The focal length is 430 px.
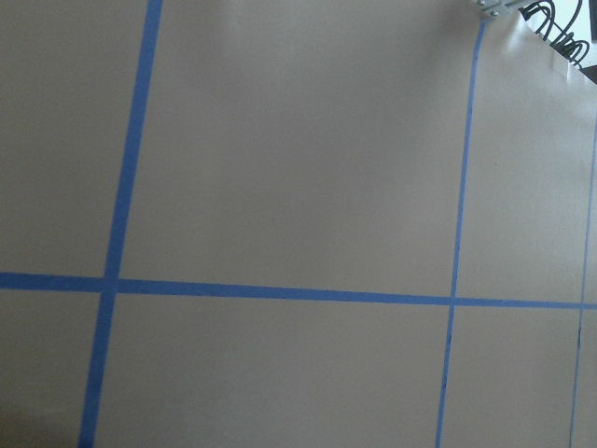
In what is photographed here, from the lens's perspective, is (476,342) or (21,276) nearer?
(21,276)

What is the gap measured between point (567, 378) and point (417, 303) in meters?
0.439

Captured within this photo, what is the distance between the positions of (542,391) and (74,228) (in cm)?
71.7

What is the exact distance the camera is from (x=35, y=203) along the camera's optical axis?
271 millimetres

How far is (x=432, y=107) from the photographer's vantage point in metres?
0.503

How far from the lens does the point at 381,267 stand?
459 mm

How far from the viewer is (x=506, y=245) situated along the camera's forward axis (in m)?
0.609

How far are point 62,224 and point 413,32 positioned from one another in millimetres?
404

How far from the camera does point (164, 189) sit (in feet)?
1.048

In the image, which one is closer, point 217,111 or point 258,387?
point 217,111

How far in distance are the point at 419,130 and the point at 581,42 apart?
54.8 cm

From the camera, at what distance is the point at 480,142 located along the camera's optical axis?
563mm

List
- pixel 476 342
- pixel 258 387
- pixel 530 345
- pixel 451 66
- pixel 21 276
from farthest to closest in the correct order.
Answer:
pixel 530 345, pixel 476 342, pixel 451 66, pixel 258 387, pixel 21 276

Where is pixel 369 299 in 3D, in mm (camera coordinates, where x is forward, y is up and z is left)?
(449, -76, -74)

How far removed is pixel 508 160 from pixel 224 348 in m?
0.475

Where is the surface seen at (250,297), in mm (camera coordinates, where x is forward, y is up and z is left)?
(365, -60, 41)

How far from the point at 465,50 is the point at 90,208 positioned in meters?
0.474

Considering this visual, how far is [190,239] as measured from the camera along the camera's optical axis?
13.11 inches

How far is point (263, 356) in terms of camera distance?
375 millimetres

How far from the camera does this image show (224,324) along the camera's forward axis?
35.2 cm

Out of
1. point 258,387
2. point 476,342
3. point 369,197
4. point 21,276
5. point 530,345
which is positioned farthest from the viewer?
point 530,345

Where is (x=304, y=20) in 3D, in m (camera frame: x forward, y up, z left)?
(0.391, 0.186, -0.005)

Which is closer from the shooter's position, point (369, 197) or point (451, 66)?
point (369, 197)
